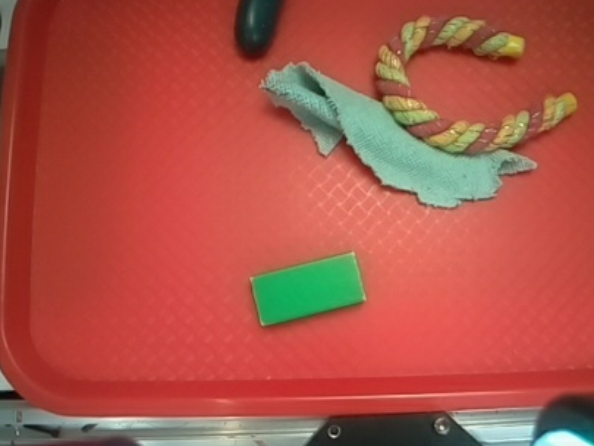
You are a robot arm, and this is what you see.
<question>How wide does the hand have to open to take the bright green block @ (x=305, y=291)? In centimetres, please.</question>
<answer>2.8 centimetres</answer>
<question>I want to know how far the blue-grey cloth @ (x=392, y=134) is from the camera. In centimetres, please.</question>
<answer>26.3 centimetres</answer>
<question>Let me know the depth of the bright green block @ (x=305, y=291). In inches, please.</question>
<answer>10.5 inches</answer>
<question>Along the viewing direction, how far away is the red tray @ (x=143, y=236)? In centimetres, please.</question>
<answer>27.4 centimetres</answer>
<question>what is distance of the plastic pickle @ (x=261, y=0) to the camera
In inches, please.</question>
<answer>10.6 inches</answer>
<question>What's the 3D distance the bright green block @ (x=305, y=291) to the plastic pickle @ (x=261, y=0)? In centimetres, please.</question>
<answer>16.7 centimetres</answer>
